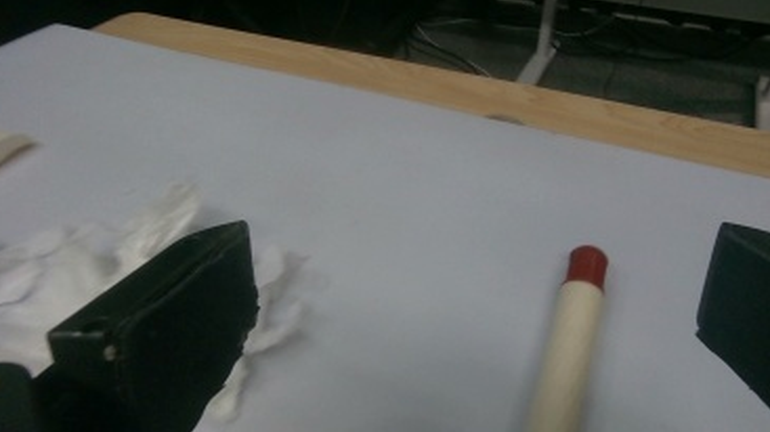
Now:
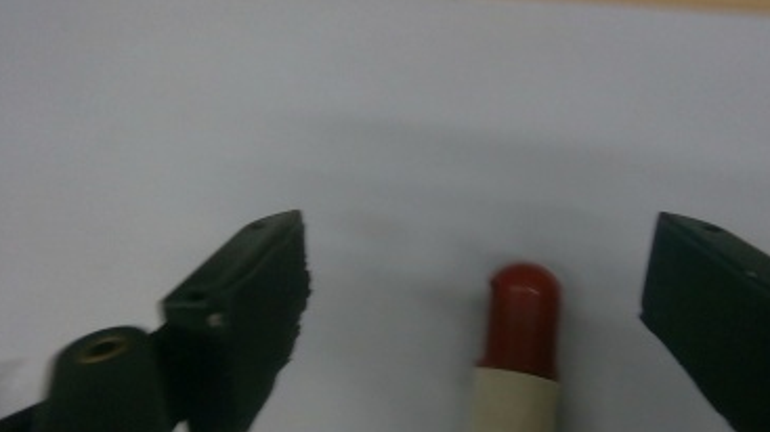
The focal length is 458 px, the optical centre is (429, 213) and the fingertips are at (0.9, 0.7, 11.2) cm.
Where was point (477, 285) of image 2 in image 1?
[562, 254]
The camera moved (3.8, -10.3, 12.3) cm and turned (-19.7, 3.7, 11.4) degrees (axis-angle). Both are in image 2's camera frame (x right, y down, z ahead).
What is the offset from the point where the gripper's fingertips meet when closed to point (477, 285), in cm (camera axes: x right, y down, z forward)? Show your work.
Match in image 1: (562, 254)
Lens distortion: small
Corrected for the turn = (562, 254) rotated by (19.7, -3.7, -11.4) degrees = (524, 70)
Disparity in y = 70 - 285 = -215 px
Pixels from centre = 70 - 213 = -143 px
Depth = (focal length * move down - pixels from centre * move ahead) / disparity = (458 * (-10.3) - (-143) * 12.3) / (-215) = (-4717.4 - (-1758.9)) / (-215) = -2958.5 / (-215) = 13.8 cm
Right of the camera = (x - centre x) * depth / focal length = (477 - 429) * 13.8 / 458 = 1.4 cm
Down from the camera = (y - centre y) * depth / focal length = (285 - 213) * 13.8 / 458 = 2.2 cm
Offset = (right, down, depth) - fingertips = (1.4, 2.2, 13.8) - (0.9, 0.7, 11.2) = (0.5, 1.5, 2.6) cm
Between the fingers? no
